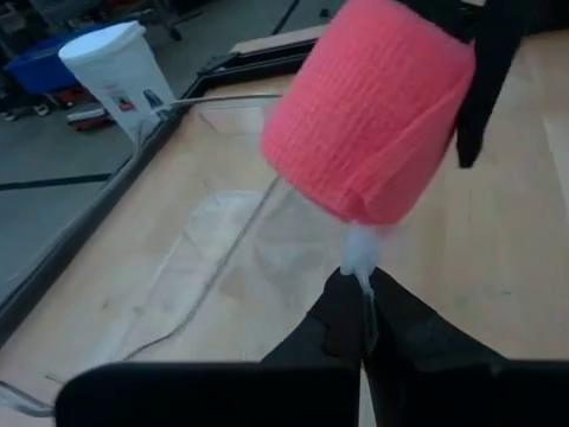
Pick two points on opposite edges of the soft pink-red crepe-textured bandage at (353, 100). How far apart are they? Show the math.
Actual size ≈ 4.7 cm
Opposite edges: (301, 69), (443, 155)
Apparent size = √((443 - 301)² + (155 - 69)²) = 166 px
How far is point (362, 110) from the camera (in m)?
0.099
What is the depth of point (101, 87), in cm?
207.3
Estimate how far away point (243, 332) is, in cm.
29.0
